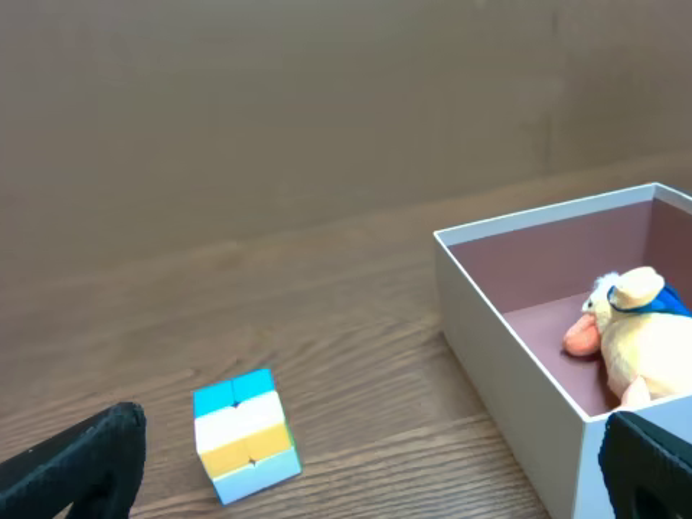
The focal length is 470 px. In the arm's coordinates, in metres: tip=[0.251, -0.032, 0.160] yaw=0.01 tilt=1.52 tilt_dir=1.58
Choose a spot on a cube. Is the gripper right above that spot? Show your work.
Cube: pixel (245, 444)
Where the gripper would land: below the picture
Offset right in the picture ≈ -0.088 m
Offset up in the picture ≈ 0.111 m
Picture right, in the arm's axes = (cos(yaw), sin(yaw)) = (cos(0.01), sin(0.01)) = (1.000, 0.010)
Picture up, in the arm's axes = (-sin(yaw), cos(yaw)) = (-0.010, 1.000)
Move = offset right * picture right + offset up * picture up = -0.088 * (1.000, 0.010) + 0.111 * (-0.010, 1.000) = (-0.089, 0.110) m
New position = tip + move = (0.251, -0.032) + (-0.089, 0.110) = (0.162, 0.078) m
Distance to move = sqrt((-0.089)^2 + 0.110^2) = 0.141 m
Lined up (within 0.02 m)? 0.141 >= 0.02, so no
